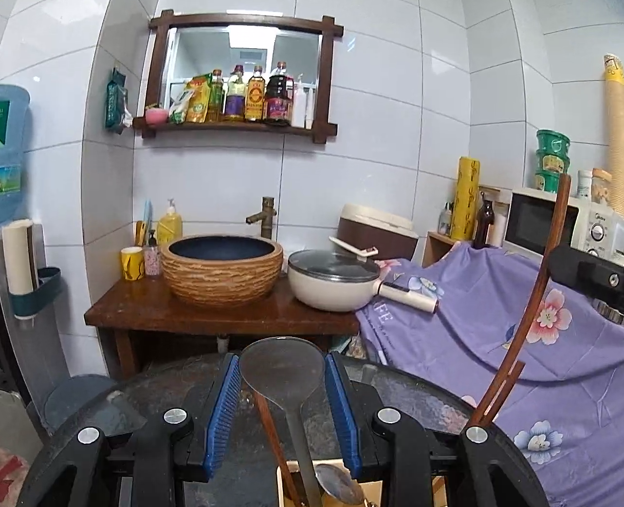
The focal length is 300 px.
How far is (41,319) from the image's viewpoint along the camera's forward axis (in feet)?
1.936

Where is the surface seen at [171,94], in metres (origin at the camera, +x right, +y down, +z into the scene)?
(-0.532, -0.644, 0.965)

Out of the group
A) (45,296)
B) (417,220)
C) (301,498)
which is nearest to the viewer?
(301,498)

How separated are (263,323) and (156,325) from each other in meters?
0.289

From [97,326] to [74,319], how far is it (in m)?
0.088

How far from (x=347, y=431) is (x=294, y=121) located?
1087 mm

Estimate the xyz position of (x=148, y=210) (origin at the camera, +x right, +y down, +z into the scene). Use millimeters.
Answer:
(-625, -181, 1027)

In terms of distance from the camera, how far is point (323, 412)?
1.502 feet

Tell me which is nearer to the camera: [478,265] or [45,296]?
[45,296]

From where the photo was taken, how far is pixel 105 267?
804 millimetres

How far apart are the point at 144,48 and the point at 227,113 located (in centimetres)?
50.3

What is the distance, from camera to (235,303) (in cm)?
80.1

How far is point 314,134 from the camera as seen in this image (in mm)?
1065

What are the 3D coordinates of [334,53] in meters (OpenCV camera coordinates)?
(0.112, -0.838, 1.048)

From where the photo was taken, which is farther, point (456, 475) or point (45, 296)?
point (45, 296)

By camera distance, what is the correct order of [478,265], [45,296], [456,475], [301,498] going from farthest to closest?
[478,265] > [45,296] > [301,498] > [456,475]

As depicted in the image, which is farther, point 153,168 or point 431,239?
point 431,239

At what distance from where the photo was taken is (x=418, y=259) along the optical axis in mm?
1357

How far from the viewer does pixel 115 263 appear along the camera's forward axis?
0.876m

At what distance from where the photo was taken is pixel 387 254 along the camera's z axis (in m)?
1.029

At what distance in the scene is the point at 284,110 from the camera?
96.2 cm

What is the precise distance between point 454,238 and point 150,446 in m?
1.302

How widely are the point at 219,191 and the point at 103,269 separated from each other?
52.3 centimetres
